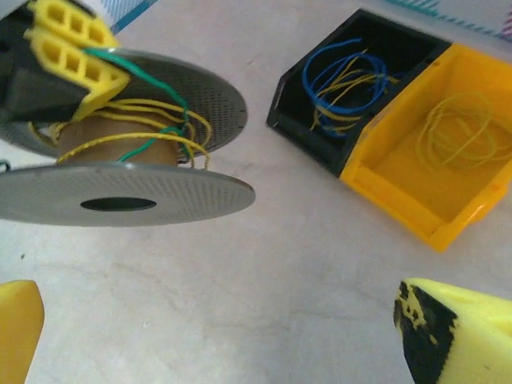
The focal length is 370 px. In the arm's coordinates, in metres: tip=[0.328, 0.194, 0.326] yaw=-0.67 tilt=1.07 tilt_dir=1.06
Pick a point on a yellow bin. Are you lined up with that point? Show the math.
Yellow bin: at (435, 200)
Spot straight below the gripper: (309, 374)
Gap right in the picture ~ 0.154 m
Gap up in the picture ~ 0.155 m
Picture right, in the arm's axes = (cos(yaw), sin(yaw)) = (cos(-0.67), sin(-0.67)) = (0.784, -0.621)
Picture up, in the arm's axes = (-sin(yaw), cos(yaw)) = (0.621, 0.784)
Move = gap right * picture right + gap up * picture up = 0.154 * (0.784, -0.621) + 0.155 * (0.621, 0.784) = (0.217, 0.026) m
Goal = tip + move = (0.328, 0.194) + (0.217, 0.026) = (0.545, 0.220) m
Length of the move = sqrt(0.217**2 + 0.026**2) = 0.219 m
Lined up (within 0.02 m)? 0.219 >= 0.02, so no
